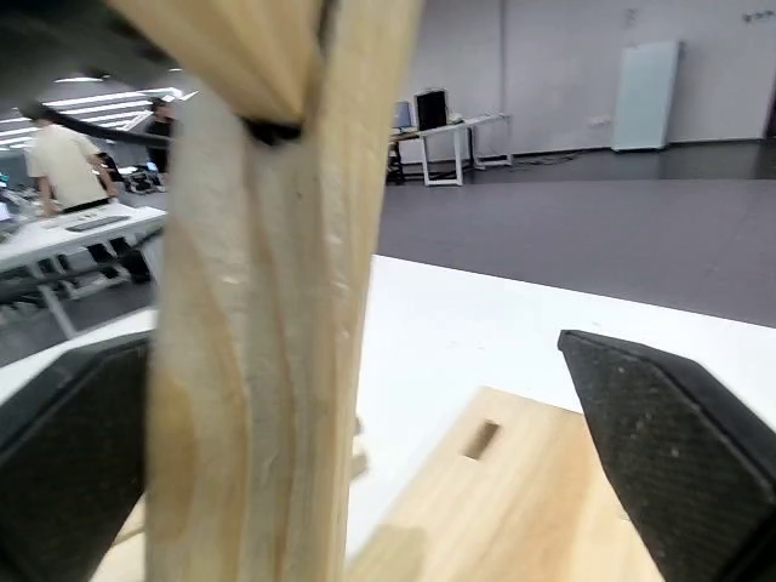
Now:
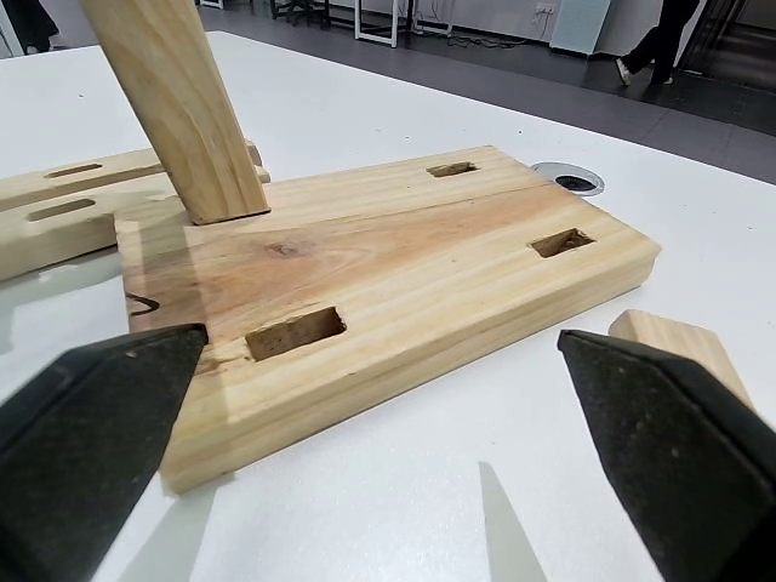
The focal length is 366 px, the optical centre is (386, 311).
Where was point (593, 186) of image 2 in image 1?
hidden
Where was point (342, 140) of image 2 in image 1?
[430, 368]
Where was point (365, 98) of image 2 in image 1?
[445, 309]
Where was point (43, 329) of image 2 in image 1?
out of view
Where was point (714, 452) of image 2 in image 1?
on the gripper
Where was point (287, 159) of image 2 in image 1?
[386, 402]
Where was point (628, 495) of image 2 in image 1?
on the gripper
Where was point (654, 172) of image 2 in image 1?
[764, 375]
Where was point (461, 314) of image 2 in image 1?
out of view
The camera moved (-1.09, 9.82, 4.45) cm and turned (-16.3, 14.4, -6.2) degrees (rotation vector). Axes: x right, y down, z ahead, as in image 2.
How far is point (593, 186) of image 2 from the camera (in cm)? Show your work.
Match in image 1: hidden, so can't triangulate
Depth by eye: about 27.3 cm
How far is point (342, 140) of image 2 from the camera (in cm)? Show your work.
Match in image 1: (430, 368)
Lens distortion: small
Without the rotation = (430, 368) rotated by (16.3, -14.4, 6.2) degrees = (336, 262)
Parallax in y = 262 - 140 = 122 px
Pixels from centre = 262 - 311 = -49 px
Depth = (focal length * move down - pixels from centre * move ahead) / parallax = (366 * 9.82 - (-49) * 4.45) / 122 = (3594.12 - (-218.05)) / 122 = 3812.17 / 122 = 31.2 cm
